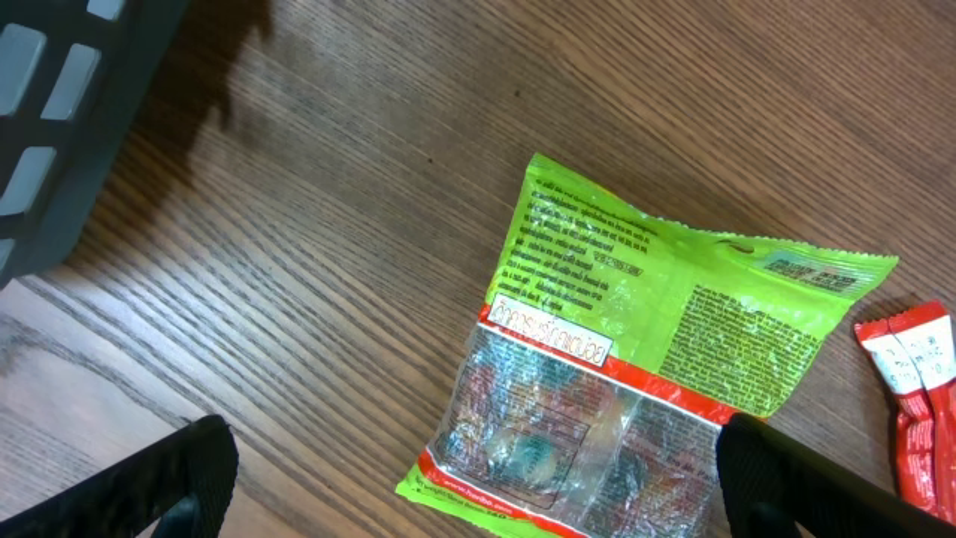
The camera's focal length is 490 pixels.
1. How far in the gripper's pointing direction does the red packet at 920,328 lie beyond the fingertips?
about 10.1 cm
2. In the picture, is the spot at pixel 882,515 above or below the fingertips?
below
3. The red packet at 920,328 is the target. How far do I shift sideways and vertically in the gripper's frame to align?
right: 18.7 cm; down: 3.9 cm
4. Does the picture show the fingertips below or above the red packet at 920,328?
below
